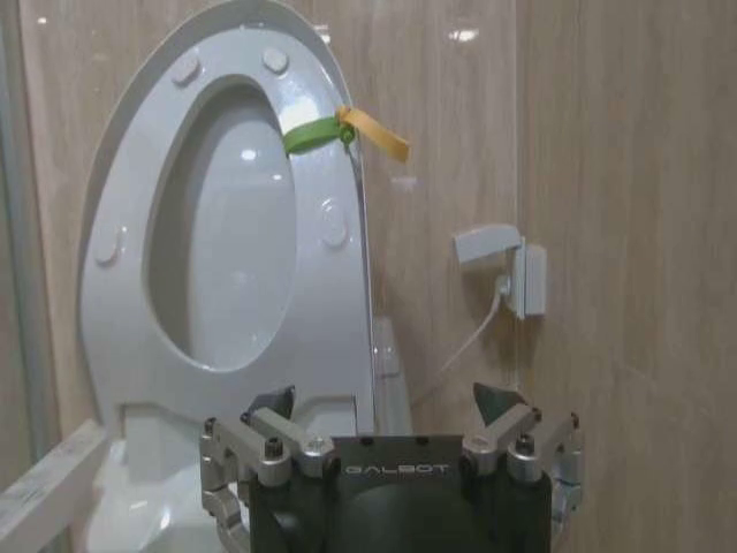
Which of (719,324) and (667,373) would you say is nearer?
(719,324)

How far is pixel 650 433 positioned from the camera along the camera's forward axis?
1.365ft

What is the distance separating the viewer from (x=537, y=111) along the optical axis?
2.267 feet

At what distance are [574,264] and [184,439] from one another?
1.978 feet

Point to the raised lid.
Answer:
(219, 243)

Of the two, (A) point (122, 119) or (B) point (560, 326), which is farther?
(B) point (560, 326)

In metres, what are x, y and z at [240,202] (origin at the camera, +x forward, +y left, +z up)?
(0.546, 0.193, 0.087)

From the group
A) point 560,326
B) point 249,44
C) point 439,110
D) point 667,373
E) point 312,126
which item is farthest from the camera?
point 439,110

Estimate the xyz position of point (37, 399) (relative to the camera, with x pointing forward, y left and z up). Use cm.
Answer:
(84.9, 77.0, -20.5)

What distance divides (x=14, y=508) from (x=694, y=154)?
80.5 cm

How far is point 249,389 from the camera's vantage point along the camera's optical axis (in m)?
0.484

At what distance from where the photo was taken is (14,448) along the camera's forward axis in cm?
81.8

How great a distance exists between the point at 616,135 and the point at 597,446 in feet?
1.025

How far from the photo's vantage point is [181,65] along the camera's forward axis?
0.529m

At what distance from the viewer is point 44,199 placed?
0.838 meters

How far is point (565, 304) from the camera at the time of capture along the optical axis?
0.594m

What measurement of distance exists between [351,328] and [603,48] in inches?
16.96

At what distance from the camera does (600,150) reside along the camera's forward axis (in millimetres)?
490
